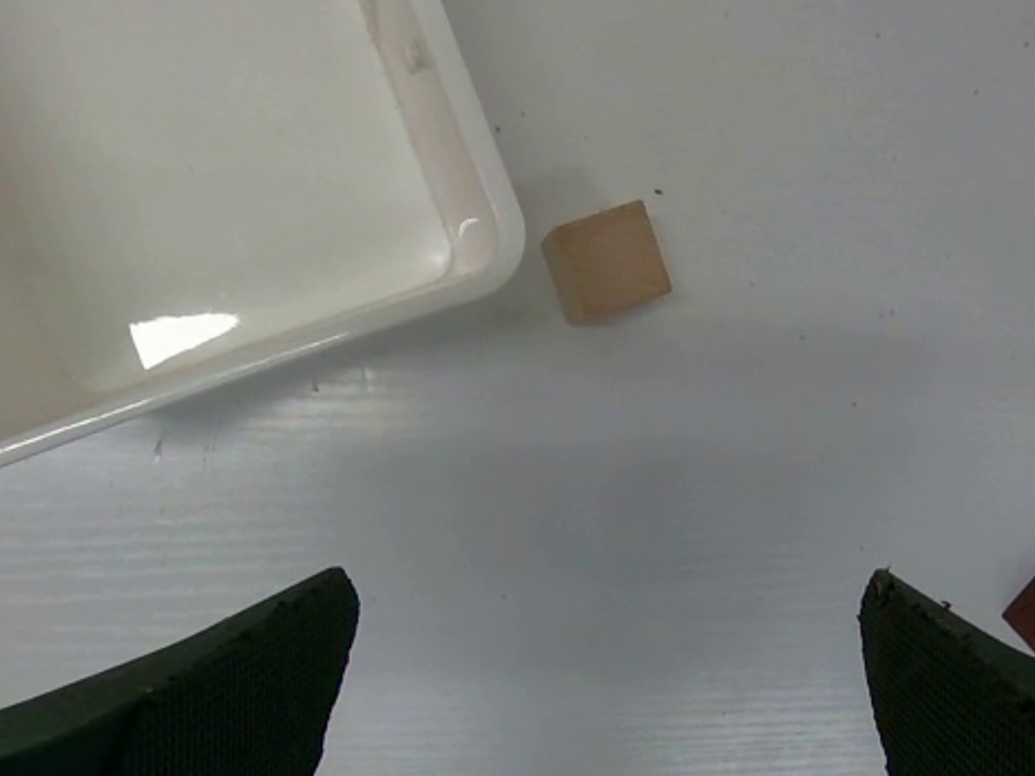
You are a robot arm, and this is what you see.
(1) If the loose tan cube @ (602,257) had to go to where the white tray @ (483,226) is, what would the move be in the camera's left/right, up/down and forward/back directions?
Solution: Left by 40 mm, up by 14 mm and forward by 16 mm.
(2) Hey, can you tell me if the loose tan cube @ (602,257) is wider than 50 mm? True or false?
Solution: False.
